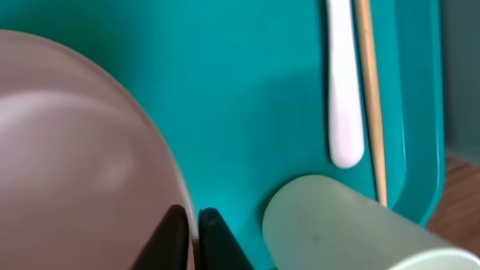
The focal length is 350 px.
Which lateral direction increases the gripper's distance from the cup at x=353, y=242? left
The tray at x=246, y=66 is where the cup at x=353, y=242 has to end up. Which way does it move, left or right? left
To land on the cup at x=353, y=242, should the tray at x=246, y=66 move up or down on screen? down
